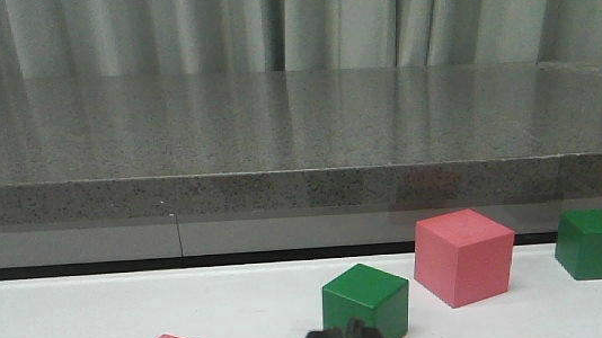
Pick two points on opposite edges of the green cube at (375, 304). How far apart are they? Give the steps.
Real size ≈ 6.6 cm
Endpoints: (323, 291), (407, 312)
Apparent size = √((407 − 323)² + (312 − 291)²) = 87 px
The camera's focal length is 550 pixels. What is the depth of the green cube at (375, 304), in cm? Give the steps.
Distance = focal length × real size ÷ apparent size = 550 × 6.6 ÷ 87 = 41.7 cm
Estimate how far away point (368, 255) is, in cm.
56.2
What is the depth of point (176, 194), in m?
0.505
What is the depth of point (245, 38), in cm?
103.3
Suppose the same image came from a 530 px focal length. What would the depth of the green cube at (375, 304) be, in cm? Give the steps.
Distance = focal length × real size ÷ apparent size = 530 × 6.6 ÷ 87 = 40.2 cm
